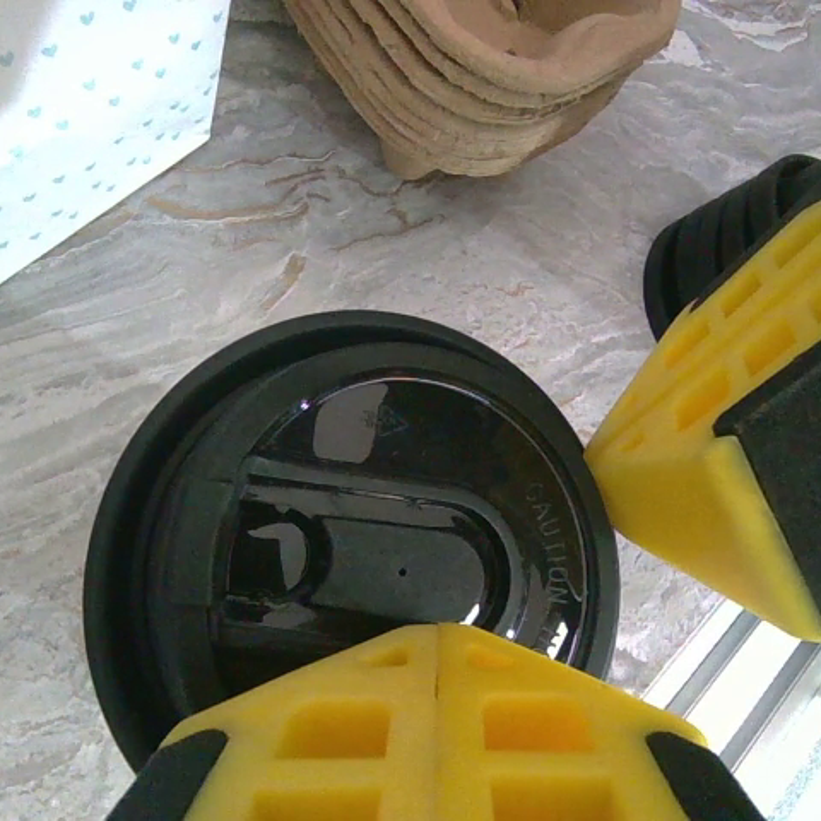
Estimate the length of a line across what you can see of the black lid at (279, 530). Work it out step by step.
Actual size ≈ 7.7 cm
Edge pixels: (86, 569), (585, 469)
Apparent size = √((585 - 86)² + (569 - 469)²) = 509 px
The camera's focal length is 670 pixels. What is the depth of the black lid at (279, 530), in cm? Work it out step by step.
Depth = focal length · actual size / apparent size = 670 · 7.7 / 509 = 10.1 cm
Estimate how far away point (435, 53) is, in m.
0.172
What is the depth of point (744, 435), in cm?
8.2
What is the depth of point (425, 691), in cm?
7.1
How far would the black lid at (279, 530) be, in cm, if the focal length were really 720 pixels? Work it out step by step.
Depth = focal length · actual size / apparent size = 720 · 7.7 / 509 = 10.9 cm
